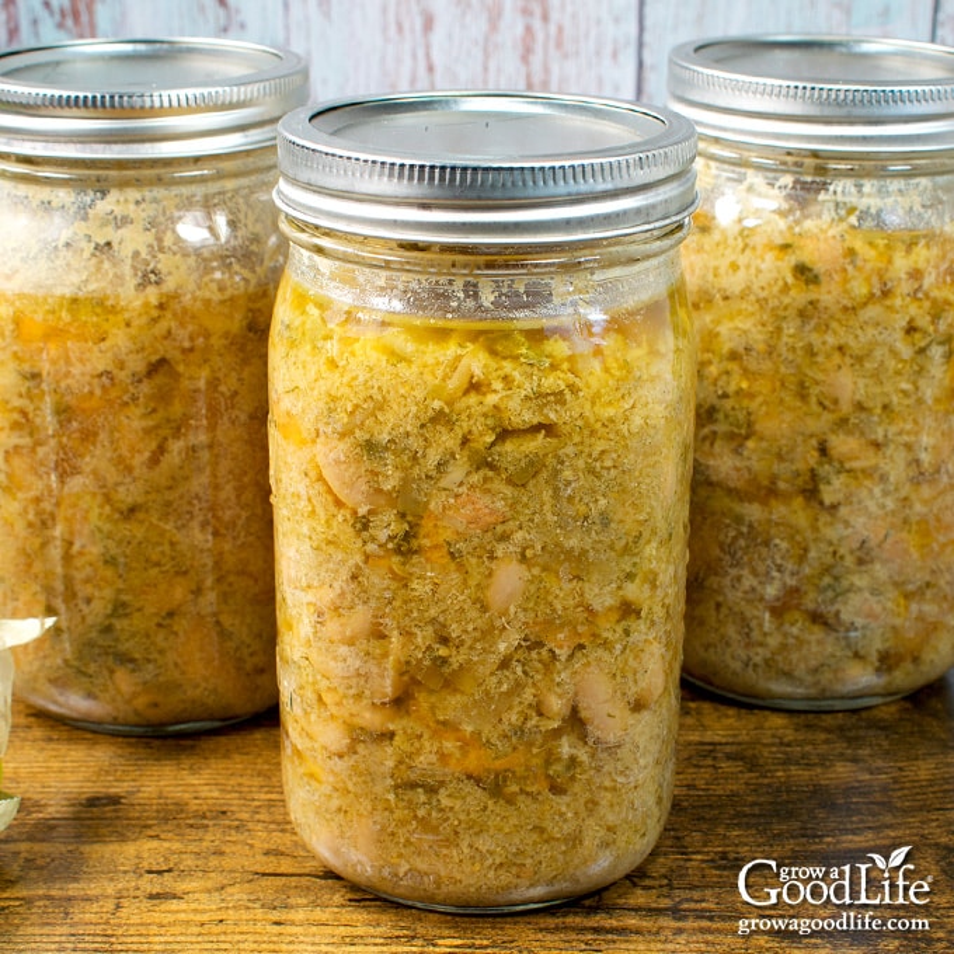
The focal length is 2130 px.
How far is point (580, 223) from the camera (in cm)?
45.3
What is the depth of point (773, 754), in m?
0.57
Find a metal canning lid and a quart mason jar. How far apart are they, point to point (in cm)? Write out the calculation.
Metal canning lid: at (486, 167), depth ≈ 44.4 cm
Quart mason jar: at (483, 490), depth ≈ 46.7 cm
Difference across the image ≈ 6.8 cm
Depth difference = 46.7 − 44.4 = 2.3 cm
Distance = √(difference across the image² + depth difference²) = √(6.8² + 2.3²) = 7.2 cm
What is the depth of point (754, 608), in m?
0.59
